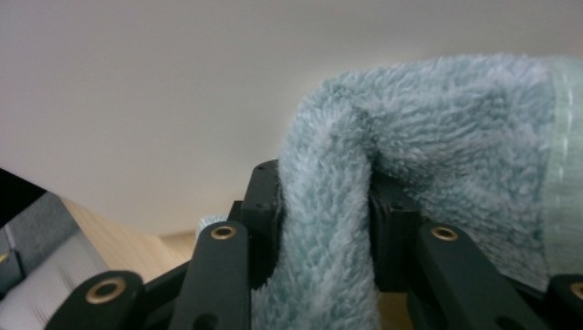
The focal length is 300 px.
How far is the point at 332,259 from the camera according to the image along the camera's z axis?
7.2 cm

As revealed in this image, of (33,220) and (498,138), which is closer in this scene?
(498,138)

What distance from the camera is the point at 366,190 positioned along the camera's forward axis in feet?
0.265

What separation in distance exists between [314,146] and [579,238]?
0.217ft

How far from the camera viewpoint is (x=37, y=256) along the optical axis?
114.1cm

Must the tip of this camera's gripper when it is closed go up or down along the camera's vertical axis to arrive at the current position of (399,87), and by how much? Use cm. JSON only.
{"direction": "up", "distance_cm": 2.7}

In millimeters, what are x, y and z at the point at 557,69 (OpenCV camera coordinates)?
(61, -22, 68)

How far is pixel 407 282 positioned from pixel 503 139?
0.042m

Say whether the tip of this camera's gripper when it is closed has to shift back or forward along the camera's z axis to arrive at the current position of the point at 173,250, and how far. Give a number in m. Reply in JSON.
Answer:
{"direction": "forward", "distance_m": 0.077}

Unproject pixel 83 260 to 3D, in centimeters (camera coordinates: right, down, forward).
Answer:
(-18.4, 8.5, 26.3)

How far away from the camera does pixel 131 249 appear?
20.0 cm

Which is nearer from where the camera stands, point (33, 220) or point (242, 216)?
point (242, 216)

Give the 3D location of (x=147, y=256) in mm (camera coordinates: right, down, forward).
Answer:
(-93, 59, 192)

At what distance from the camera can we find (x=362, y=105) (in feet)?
0.259

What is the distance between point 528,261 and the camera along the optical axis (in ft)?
0.253

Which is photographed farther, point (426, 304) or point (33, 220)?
point (33, 220)

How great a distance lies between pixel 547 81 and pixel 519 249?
0.042 metres

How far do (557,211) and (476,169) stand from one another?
0.019 metres

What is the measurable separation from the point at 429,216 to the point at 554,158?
0.110 feet

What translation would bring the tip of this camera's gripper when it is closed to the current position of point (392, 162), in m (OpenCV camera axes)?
(0.020, -0.007, -0.028)

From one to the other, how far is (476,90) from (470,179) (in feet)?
0.076

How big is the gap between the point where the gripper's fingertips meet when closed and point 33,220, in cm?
162.5

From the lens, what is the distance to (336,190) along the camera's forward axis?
76 millimetres

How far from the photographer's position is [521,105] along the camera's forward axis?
0.226 ft

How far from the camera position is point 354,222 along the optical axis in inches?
2.97
